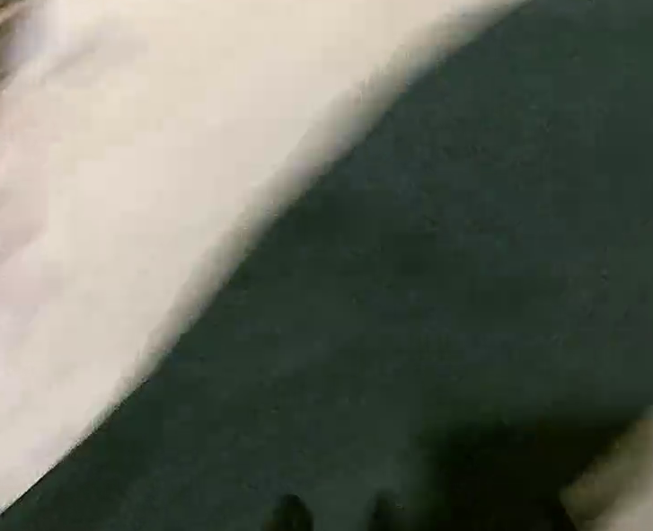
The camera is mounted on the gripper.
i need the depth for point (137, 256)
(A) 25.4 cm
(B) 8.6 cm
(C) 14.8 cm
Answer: A
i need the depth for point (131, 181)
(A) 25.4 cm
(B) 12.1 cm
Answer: A
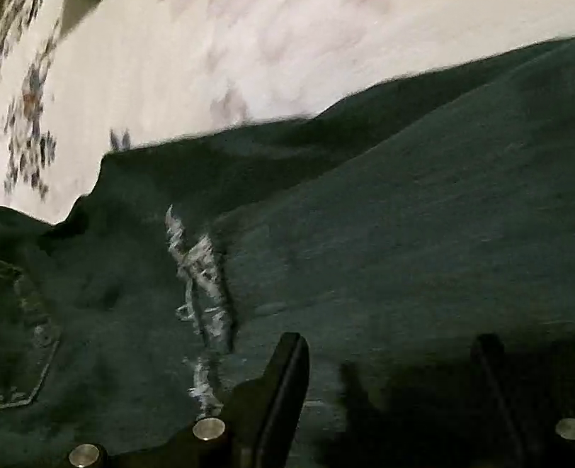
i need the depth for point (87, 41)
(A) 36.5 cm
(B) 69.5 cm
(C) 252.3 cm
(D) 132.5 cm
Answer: A
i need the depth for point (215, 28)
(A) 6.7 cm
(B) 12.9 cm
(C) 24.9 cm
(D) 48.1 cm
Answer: C
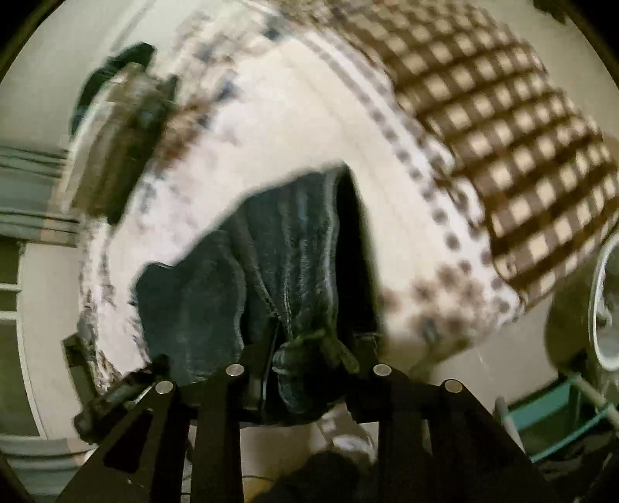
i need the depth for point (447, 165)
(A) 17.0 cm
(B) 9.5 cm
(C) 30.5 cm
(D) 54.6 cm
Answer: A
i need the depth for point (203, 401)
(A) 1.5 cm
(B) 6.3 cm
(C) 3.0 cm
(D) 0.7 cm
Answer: B
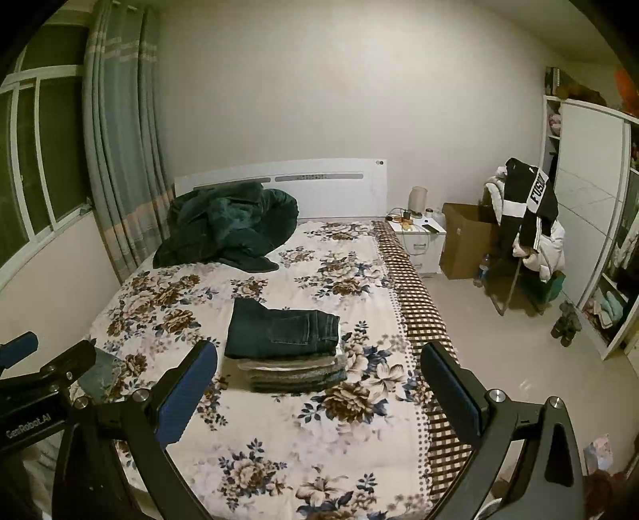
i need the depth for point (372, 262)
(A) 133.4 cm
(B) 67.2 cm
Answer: A
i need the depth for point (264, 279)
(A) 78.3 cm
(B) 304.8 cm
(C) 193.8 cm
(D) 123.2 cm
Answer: D
